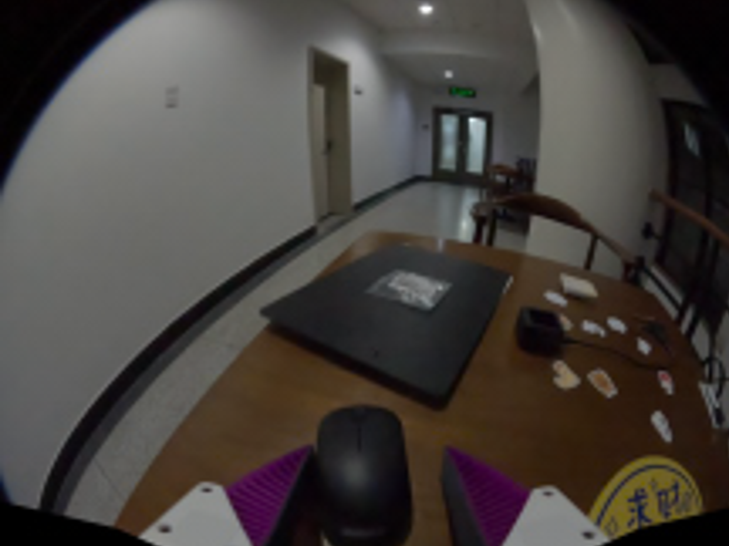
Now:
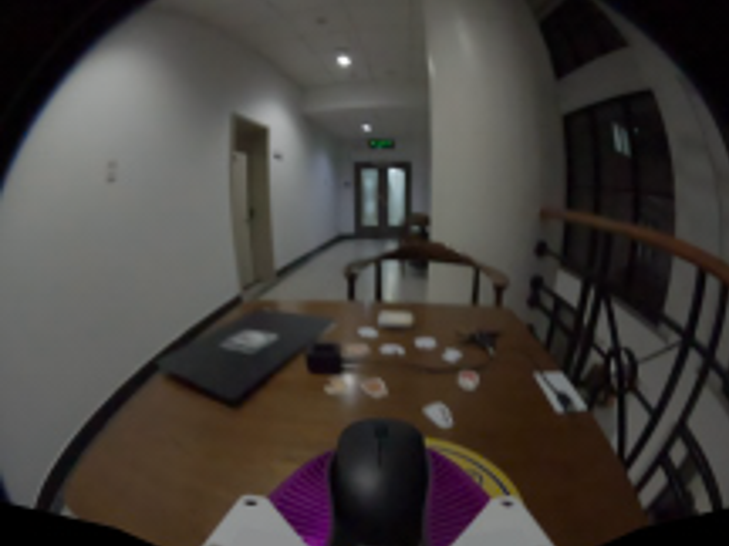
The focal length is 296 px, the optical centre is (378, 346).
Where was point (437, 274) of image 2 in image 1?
[540, 232]
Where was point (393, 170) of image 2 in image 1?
[473, 118]
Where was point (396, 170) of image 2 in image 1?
[477, 119]
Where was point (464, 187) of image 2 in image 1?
[578, 148]
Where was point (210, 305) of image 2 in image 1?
[283, 236]
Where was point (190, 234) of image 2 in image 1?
[265, 161]
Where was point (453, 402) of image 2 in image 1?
[666, 411]
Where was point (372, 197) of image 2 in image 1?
[451, 142]
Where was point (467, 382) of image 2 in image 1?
[666, 385]
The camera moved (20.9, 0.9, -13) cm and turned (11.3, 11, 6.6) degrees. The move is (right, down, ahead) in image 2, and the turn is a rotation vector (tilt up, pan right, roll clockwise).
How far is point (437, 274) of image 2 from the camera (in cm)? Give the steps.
In image 1: (540, 232)
Lens distortion: too large to triangulate
Estimated depth ≈ 192.6 cm
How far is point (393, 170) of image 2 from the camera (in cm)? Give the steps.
In image 1: (473, 118)
Lens distortion: too large to triangulate
Estimated depth ≈ 615.1 cm
